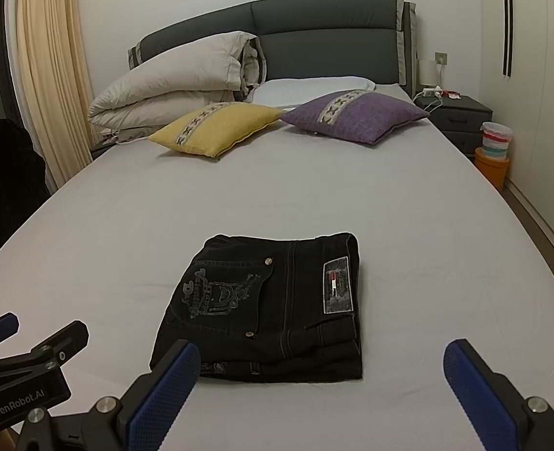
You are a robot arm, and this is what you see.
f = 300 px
How far away from the viewer does the white bed seen at (441, 267) sit?
[A] 22.8 cm
[B] 113.7 cm
[C] 66.5 cm
[D] 38.9 cm
=> D
what depth is the nightstand seen at (458, 114) at
[A] 322.4 cm
[B] 70.3 cm
[C] 150.6 cm
=> C
Estimate the camera's range to the surface at (155, 201).
[A] 124.2 cm
[B] 206.3 cm
[C] 45.0 cm
[D] 74.7 cm
=> D
how far away is the surface at (258, 371) from the camera in this shot
[A] 9.7 cm
[B] 29.1 cm
[C] 16.8 cm
[D] 5.6 cm
=> B
what depth is the surface at (381, 446) at
[A] 10.0 cm
[B] 43.7 cm
[C] 4.8 cm
[D] 20.9 cm
=> D
